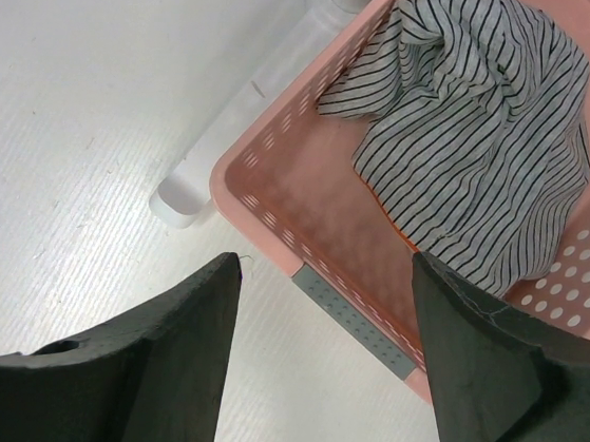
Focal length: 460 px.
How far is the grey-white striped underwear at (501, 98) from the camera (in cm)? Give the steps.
True span ≈ 14.3 cm
Edge pixels: (398, 228), (558, 27)
Span in the image = √((558 − 398)² + (228 − 27)²) = 257 px
Depth = focal length × true span ÷ span in the image = 460 × 14.3 ÷ 257 = 25.6 cm
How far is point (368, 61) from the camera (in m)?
0.262
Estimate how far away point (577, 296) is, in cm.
27.0
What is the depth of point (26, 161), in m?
0.285
